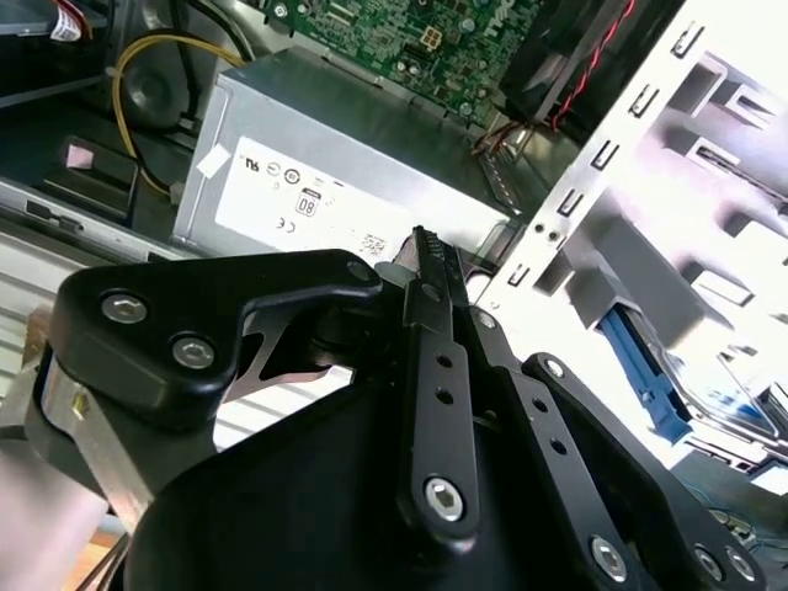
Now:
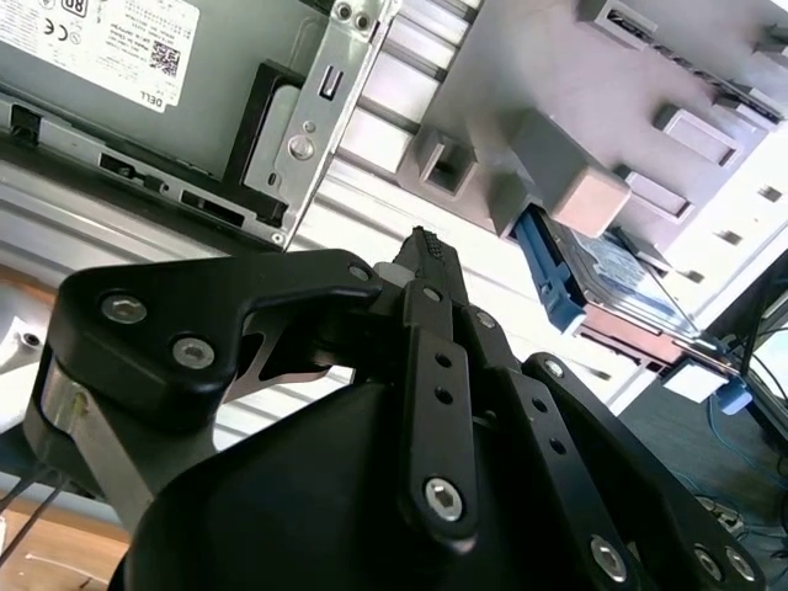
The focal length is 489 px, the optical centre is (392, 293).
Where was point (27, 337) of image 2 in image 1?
hidden
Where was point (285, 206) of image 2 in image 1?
hidden
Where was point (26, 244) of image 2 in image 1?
hidden
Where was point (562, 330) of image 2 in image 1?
[672, 442]
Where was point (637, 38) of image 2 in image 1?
[720, 168]
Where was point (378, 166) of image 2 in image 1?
hidden
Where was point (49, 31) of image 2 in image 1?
[280, 226]
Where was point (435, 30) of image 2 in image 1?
hidden
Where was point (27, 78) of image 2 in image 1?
hidden
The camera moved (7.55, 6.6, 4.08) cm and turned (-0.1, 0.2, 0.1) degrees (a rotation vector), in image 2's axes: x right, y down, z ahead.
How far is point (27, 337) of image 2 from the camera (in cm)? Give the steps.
Same point in image 1: hidden, so can't triangulate
Depth ≈ 40.9 cm
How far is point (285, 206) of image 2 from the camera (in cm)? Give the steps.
Same point in image 1: hidden, so can't triangulate
Depth ≈ 20.1 cm
